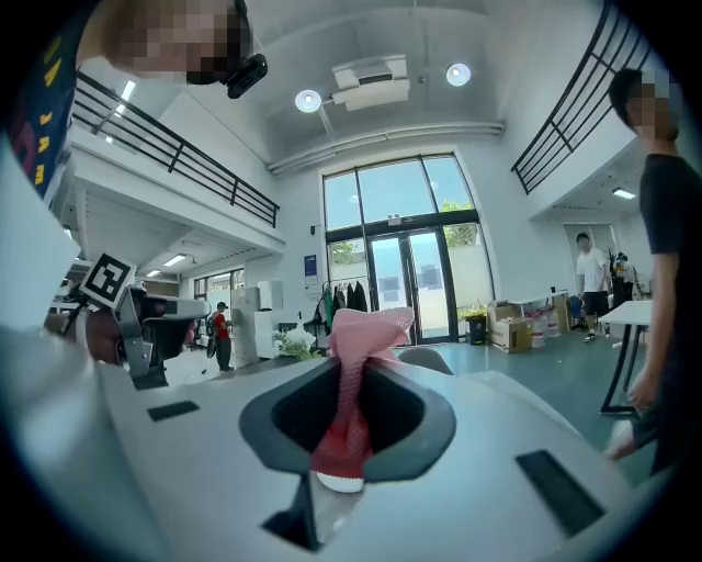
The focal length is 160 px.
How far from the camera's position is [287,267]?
3.689 metres

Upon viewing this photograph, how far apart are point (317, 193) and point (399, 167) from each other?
7.105 ft

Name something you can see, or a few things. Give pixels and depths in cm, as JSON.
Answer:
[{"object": "pink cloth", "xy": [358, 362], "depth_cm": 9.5}]

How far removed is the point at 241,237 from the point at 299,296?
66.76 inches

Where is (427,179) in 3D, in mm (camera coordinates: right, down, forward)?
(1812, -2338, 3377)

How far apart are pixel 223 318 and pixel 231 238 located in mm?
1683

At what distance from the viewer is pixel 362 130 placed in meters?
3.257

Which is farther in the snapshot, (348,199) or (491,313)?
(348,199)

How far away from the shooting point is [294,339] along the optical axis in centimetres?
60.8

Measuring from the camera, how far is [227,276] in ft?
13.934

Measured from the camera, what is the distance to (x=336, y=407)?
0.302 ft

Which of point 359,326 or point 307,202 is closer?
point 359,326

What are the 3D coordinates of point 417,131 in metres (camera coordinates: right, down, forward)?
(1.581, -3.494, 2.996)

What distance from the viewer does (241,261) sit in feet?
13.231

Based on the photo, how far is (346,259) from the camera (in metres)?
3.704

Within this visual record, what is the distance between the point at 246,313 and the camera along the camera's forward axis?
334.2cm

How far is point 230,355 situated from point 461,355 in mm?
4387

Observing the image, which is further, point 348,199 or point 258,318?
point 348,199
